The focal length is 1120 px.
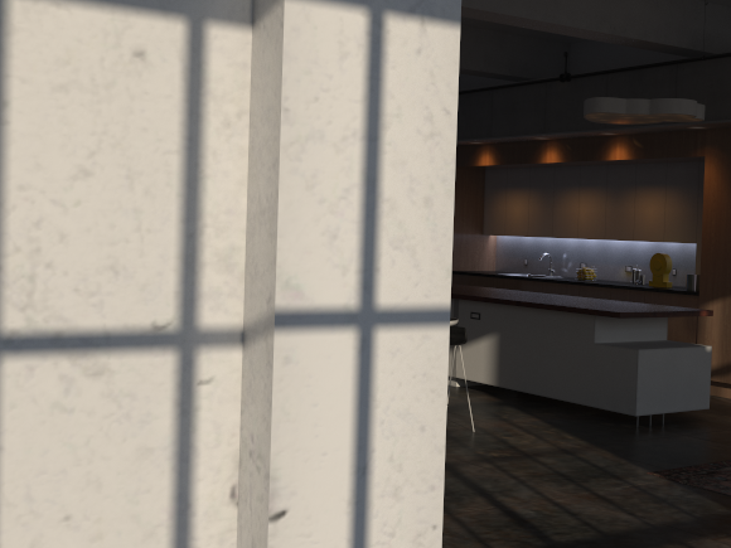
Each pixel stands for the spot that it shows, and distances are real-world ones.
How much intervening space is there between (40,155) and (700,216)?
1069 centimetres

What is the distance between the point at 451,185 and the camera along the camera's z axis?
2.32 m

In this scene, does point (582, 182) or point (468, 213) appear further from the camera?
point (468, 213)

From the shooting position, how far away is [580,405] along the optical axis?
10.3 m

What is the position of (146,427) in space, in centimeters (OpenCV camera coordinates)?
(-41, 29, 215)

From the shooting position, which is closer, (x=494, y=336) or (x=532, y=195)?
(x=494, y=336)

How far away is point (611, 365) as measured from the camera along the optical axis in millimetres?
9269

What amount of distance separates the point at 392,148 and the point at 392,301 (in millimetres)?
308

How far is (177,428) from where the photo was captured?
2182 mm

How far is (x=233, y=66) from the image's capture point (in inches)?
86.7

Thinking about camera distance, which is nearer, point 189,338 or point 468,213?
point 189,338

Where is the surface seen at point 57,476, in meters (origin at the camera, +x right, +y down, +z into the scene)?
(-0.55, 0.36, 2.07)

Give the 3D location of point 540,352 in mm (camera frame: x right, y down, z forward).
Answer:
(1591, 714, 10084)

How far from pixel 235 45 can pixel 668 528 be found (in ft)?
15.1

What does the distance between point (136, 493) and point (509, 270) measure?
13168 mm

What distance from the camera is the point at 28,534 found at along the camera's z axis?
2.05 meters

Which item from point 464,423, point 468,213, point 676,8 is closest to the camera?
point 464,423

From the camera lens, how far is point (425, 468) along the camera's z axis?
232cm

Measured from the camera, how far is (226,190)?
7.24 ft

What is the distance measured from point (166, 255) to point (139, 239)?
6 centimetres

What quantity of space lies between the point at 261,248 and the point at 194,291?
0.15 metres

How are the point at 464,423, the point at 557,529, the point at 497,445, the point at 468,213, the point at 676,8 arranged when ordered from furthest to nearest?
the point at 468,213
the point at 676,8
the point at 464,423
the point at 497,445
the point at 557,529

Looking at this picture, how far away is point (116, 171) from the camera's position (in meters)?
2.10
